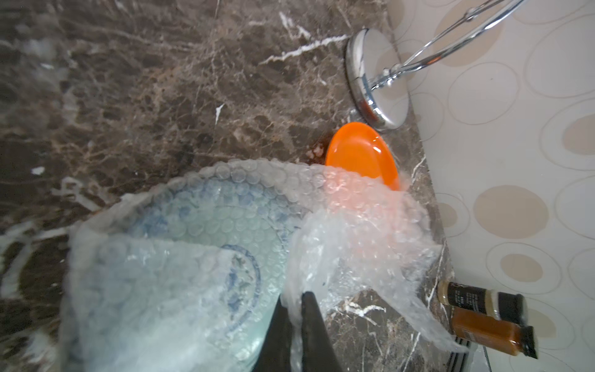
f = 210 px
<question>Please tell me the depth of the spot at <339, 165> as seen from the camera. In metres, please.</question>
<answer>0.234 metres</answer>
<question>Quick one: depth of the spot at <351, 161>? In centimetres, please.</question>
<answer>25.4 centimetres</answer>
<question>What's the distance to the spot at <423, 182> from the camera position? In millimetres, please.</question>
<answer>399 millimetres</answer>
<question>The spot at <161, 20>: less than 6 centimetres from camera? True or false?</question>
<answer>false</answer>
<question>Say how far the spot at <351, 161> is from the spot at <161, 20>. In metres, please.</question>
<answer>0.211 metres</answer>
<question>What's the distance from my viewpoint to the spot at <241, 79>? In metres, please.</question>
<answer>0.181 metres</answer>
